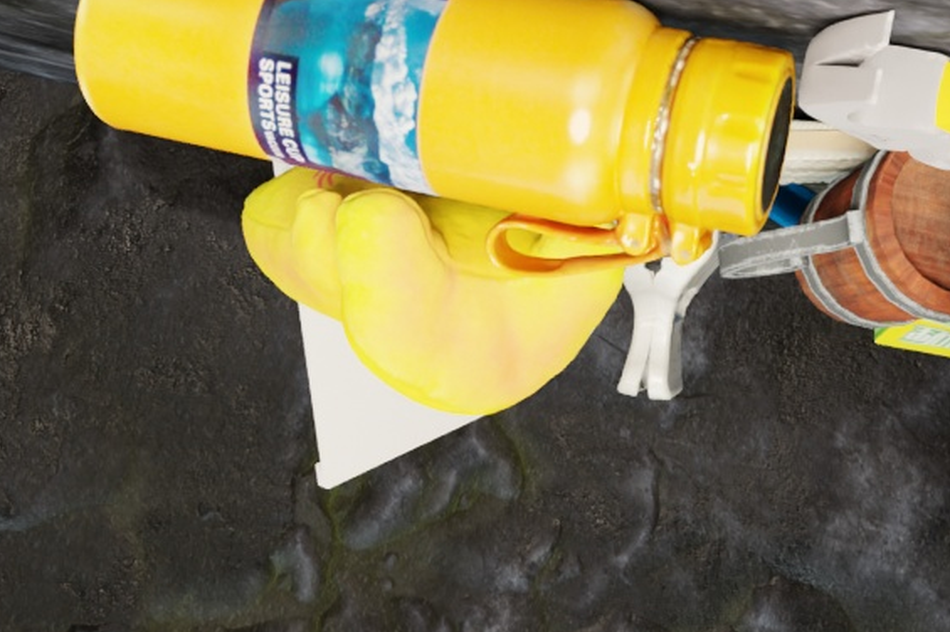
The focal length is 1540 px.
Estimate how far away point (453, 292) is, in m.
0.600
